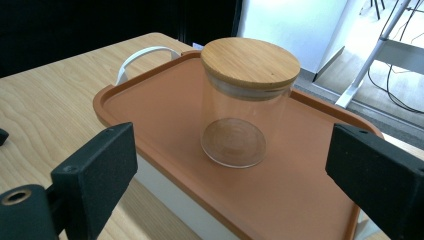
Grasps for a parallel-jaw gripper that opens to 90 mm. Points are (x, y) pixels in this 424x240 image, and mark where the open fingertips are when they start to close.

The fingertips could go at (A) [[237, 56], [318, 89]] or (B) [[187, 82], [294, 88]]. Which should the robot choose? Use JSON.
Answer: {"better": "B", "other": "slips"}

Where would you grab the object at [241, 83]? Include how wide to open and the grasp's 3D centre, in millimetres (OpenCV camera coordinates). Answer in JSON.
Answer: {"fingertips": [[187, 82], [302, 103]], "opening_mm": 89, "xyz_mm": [25, -21, 166]}

